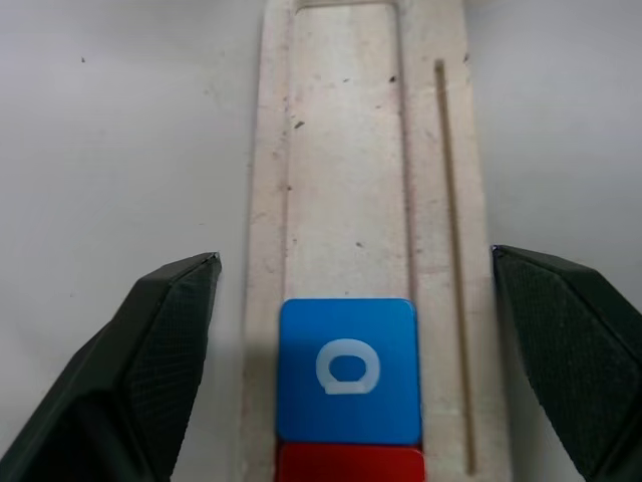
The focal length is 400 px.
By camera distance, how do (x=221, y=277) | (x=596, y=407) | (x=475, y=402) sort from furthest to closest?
(x=221, y=277)
(x=475, y=402)
(x=596, y=407)

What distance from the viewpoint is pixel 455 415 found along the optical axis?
87mm

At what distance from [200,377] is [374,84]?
9.0 centimetres

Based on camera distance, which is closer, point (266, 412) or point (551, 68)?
point (266, 412)

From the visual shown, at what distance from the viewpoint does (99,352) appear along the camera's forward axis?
61 mm

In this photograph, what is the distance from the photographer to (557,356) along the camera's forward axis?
7.3 cm

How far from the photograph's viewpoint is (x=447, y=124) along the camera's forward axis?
10.6 cm

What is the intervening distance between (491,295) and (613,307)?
1.17 inches

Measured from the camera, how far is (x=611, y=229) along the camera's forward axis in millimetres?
101

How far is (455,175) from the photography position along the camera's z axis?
0.334ft

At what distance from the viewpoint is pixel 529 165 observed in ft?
0.35

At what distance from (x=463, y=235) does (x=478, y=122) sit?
0.04m

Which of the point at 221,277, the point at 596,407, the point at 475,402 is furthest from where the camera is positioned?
the point at 221,277

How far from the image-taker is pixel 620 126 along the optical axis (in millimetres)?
108

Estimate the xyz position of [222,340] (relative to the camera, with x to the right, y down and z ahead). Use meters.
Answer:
(-0.026, 0.026, 0.103)

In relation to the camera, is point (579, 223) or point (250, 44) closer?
point (579, 223)

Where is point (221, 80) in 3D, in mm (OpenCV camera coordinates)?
(-32, -51, 124)

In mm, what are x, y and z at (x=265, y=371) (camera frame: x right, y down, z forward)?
(-13, 30, 91)

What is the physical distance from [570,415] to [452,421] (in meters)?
0.03

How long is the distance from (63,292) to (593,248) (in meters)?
0.14

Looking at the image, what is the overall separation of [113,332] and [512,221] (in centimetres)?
9.5

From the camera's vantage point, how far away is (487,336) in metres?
0.09

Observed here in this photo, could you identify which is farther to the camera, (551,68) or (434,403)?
(551,68)
